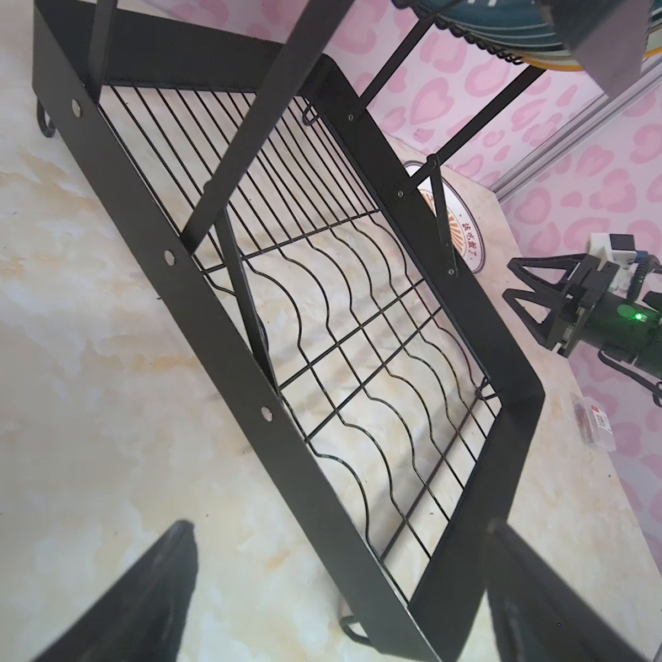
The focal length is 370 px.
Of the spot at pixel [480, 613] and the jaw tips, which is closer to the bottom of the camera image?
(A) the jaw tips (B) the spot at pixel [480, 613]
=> B
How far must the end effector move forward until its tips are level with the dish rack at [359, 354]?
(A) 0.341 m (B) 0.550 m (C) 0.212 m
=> C
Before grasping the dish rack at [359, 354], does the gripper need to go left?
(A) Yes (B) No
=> B
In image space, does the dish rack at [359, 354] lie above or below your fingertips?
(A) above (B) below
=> A
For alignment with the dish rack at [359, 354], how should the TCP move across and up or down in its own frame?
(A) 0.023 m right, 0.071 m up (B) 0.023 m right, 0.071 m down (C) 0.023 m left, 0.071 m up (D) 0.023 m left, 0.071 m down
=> B
